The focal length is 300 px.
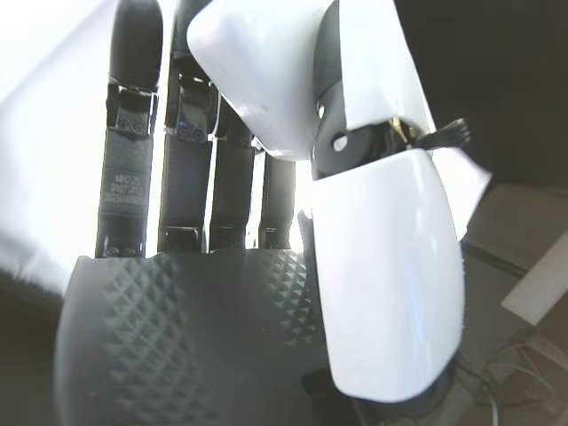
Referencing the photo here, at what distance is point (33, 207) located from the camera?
370 millimetres

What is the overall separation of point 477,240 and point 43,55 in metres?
1.966

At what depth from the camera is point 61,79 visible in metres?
0.324

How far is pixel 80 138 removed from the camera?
1.168ft

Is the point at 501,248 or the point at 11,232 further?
the point at 501,248

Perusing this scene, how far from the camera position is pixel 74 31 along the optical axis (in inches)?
12.06

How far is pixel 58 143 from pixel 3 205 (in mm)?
108

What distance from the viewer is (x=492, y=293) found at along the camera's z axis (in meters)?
1.593

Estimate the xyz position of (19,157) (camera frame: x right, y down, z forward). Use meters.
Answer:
(-0.328, -0.092, 0.341)

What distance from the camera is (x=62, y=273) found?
0.421 m

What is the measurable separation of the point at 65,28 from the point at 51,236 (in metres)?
0.256

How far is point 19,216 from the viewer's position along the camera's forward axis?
370 millimetres

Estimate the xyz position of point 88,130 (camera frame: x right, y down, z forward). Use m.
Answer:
(-0.252, -0.128, 0.356)

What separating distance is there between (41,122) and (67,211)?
0.113 metres

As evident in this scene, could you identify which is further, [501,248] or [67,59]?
[501,248]

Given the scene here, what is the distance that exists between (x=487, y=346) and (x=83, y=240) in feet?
6.022

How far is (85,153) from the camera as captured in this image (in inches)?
14.37

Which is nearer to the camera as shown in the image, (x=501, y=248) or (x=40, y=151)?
(x=40, y=151)

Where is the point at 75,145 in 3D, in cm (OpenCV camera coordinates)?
(-26.9, -11.0, 35.8)

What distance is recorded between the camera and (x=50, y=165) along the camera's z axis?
0.357 metres

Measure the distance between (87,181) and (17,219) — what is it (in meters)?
0.102
